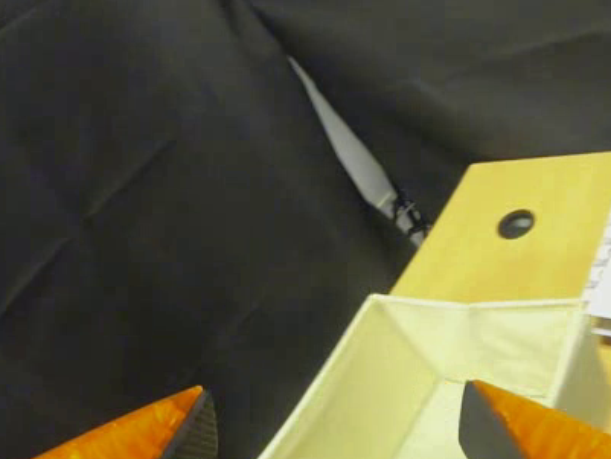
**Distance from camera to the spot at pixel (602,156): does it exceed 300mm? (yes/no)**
yes

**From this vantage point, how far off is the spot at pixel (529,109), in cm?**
71.8cm

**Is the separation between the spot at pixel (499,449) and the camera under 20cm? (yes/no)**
yes

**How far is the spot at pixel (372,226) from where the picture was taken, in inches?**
46.3in

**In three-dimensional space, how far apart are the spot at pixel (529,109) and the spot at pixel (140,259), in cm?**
73.3cm

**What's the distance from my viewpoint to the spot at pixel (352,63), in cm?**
90.0cm

